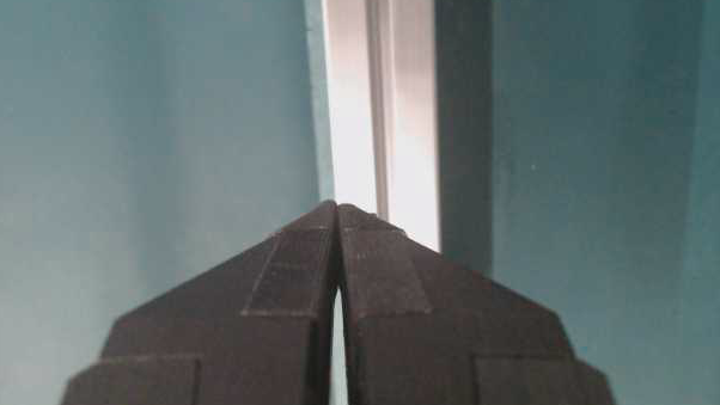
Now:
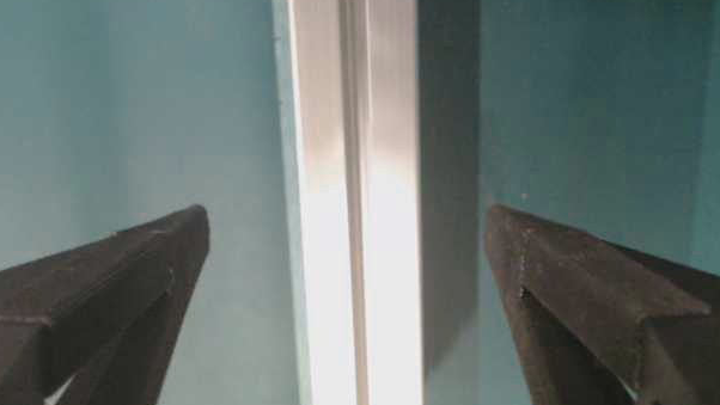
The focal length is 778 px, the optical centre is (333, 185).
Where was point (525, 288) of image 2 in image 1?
on the gripper
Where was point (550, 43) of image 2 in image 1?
[556, 31]
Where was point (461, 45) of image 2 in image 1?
[475, 34]
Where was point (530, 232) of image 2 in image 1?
on the gripper
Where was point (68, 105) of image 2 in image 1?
[120, 91]
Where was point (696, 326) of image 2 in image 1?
on the gripper
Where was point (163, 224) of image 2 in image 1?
on the gripper
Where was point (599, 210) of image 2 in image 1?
[602, 184]
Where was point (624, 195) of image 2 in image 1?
[625, 169]
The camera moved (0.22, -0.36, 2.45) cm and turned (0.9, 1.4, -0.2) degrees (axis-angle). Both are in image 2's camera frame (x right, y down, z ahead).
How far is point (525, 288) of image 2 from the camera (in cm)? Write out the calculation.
Match in image 1: it moves with the camera, so can't triangulate
Estimated depth ≈ 13.6 cm
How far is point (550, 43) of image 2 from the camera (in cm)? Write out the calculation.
Match in image 1: (556, 31)
Lens distortion: small
Without the rotation = (556, 31) rotated by (-0.9, -1.4, 0.2) degrees = (535, 45)
Parallax in x = 535 − 550 = -15 px
Pixels from centre = 535 − 333 = 202 px
Depth = (focal length × move right − pixels from centre × move ahead) / parallax = (778 × 0.22 − 202 × 2.45) / (-15) = (171.16 − 494.9) / (-15) = -323.74 / (-15) = 21.6 cm
